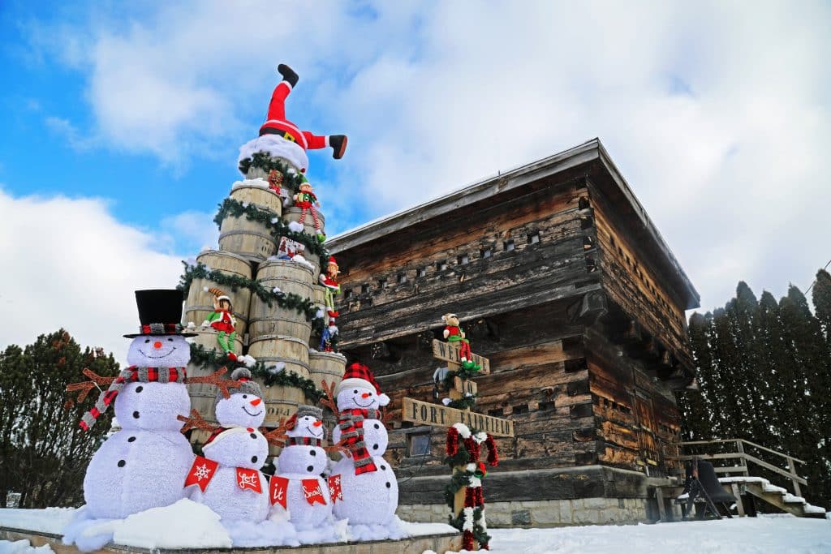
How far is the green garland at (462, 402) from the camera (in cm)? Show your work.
Edges: (444, 403), (476, 403)
Physical size ~ 37.9 cm
Size in the image = 476 - 444 = 32 px
Focal length ~ 520 px
Depth = focal length * physical size / size in the image = 520 * 37.9 / 32 = 615.9 cm
